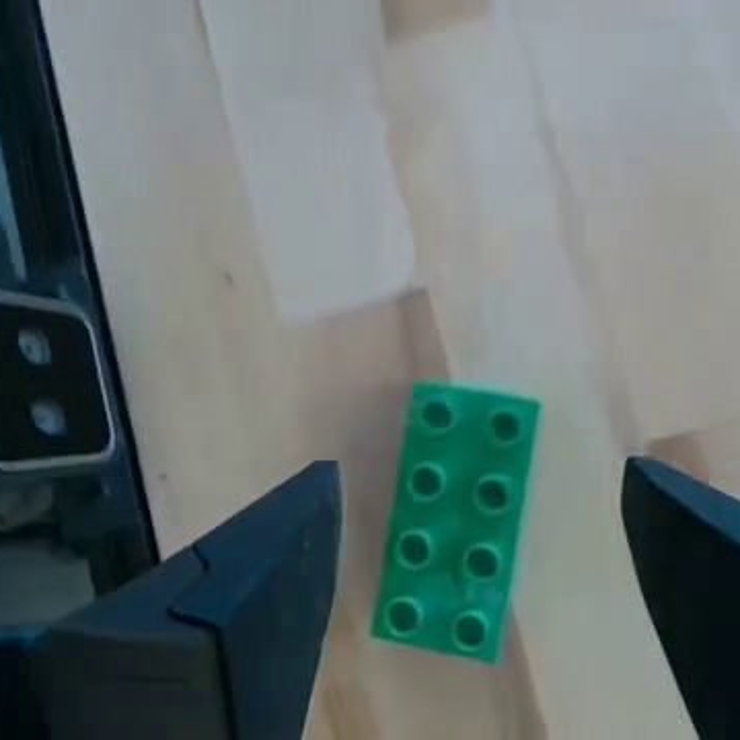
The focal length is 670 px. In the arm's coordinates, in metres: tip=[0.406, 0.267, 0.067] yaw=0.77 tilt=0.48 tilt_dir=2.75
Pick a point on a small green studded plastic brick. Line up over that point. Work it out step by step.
Small green studded plastic brick: at (455, 521)
Where the gripper would land: (513, 466)
Error right in the picture: about -0.013 m
Error up in the picture: about -0.014 m
Picture right, in the arm's axes = (cos(yaw), sin(yaw)) = (cos(0.77), sin(0.77)) = (0.718, 0.696)
Picture up, in the arm's axes = (-sin(yaw), cos(yaw)) = (-0.696, 0.718)
Move = error right * picture right + error up * picture up = -0.013 * (0.718, 0.696) + (-0.014) * (-0.696, 0.718) = (0.000, -0.019) m
Goal = tip + move = (0.406, 0.267) + (0.000, -0.019) = (0.406, 0.248) m
Distance to move = sqrt(0.000^2 + (-0.019)^2) = 0.019 m
Lined up before moving (within 0.02 m)? 0.019 < 0.02, so yes
